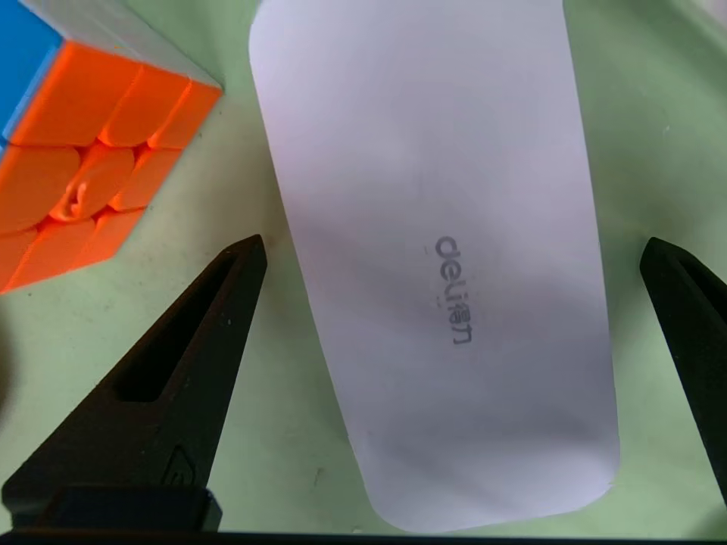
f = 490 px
Query: Tell me the distance between the camera and the white case at (444, 226). A rough figure will do. Tell me briefly.
Result: Depth: 93 millimetres.
Query: What's the z-distance of the point at (453, 449) from the camera? A rough figure will do. Tell me briefly.
Result: 105 millimetres, roughly.
Query: What distance separates the point at (690, 55) from the camera? A rough figure will do. Answer in a sentence.
Result: That's 107 millimetres.
